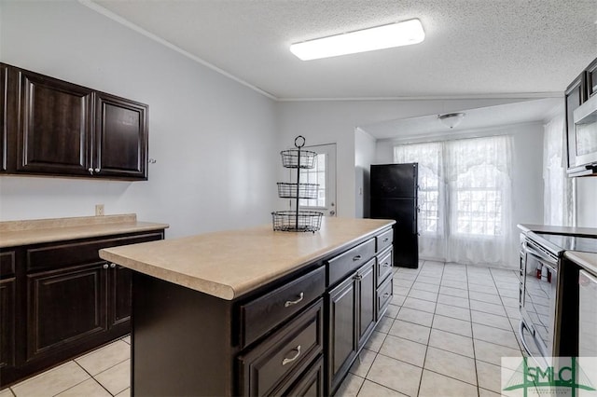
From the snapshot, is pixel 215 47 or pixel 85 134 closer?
pixel 85 134

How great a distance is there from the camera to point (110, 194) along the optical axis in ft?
8.29

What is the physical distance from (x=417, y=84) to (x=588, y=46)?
4.65 feet

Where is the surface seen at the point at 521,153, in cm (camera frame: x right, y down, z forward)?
(349, -71, 424)

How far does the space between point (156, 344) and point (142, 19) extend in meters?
2.76

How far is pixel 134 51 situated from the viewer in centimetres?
268

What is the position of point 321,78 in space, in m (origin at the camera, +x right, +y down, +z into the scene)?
(0.29, -1.51, 3.43)

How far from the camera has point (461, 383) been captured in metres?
1.75

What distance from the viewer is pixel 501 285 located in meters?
3.64

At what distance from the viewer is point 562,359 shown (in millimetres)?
1506

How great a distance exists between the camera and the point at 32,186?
2086 mm

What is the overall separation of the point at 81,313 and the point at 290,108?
12.7 ft

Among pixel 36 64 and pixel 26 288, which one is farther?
pixel 36 64

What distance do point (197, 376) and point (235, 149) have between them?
10.6 ft

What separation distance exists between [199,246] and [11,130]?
157cm

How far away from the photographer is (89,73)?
2.37 meters

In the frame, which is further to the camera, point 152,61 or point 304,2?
point 152,61

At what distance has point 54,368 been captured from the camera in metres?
1.84

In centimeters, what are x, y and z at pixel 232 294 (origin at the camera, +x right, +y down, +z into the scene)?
(-20, 29, 81)

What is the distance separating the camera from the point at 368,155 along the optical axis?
4.99 metres

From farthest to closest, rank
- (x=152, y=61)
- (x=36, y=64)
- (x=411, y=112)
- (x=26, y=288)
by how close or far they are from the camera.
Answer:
(x=411, y=112) → (x=152, y=61) → (x=36, y=64) → (x=26, y=288)

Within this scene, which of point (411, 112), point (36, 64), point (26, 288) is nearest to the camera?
point (26, 288)

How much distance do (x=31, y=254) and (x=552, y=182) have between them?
18.3 ft
